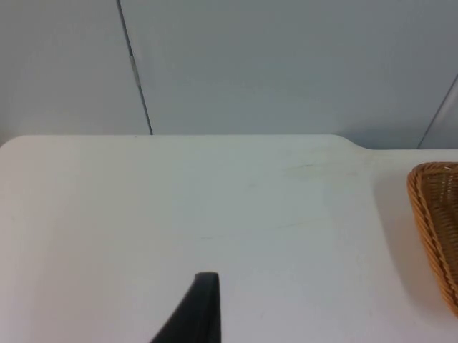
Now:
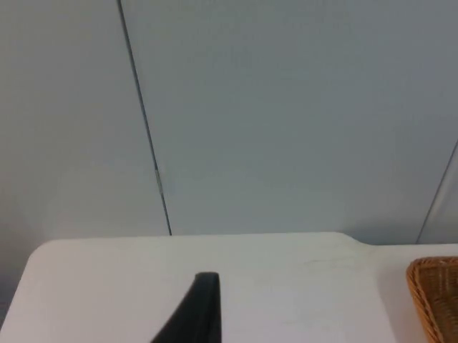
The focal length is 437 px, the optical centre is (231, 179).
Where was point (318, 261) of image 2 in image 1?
[312, 165]
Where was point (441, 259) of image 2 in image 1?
[446, 165]
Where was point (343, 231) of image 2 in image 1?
[340, 133]
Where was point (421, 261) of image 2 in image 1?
[425, 167]
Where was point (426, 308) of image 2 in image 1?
[426, 216]
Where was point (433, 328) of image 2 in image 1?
[431, 237]
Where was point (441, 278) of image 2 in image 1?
[443, 185]
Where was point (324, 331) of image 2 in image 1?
[314, 238]
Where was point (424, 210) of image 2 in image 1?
[432, 112]
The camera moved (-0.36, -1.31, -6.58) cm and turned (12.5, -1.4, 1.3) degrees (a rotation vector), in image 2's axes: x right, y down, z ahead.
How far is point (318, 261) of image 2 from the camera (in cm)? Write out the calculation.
Same point in image 1: (312, 165)
Lens distortion: small
Corrected for the turn = (312, 165) rotated by (-12.5, 1.4, -1.3) degrees = (325, 259)
Parallax in x = 325 - 318 = 7 px, too small to triangulate
Estimated depth: about 66.6 cm
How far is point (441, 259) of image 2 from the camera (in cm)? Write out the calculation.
Same point in image 1: (446, 165)
Lens distortion: small
Corrected for the turn = (446, 165) rotated by (-12.5, 1.4, -1.3) degrees = (464, 257)
Parallax in x = 464 - 441 = 23 px
Pixels from centre = 464 - 231 = 233 px
Depth = (focal length * move right - pixels from centre * move ahead) / parallax = (437 * (-0.36) - 233 * (-6.58)) / 23 = (-157.32 - (-1533.14)) / 23 = 1375.82 / 23 = 59.8 cm
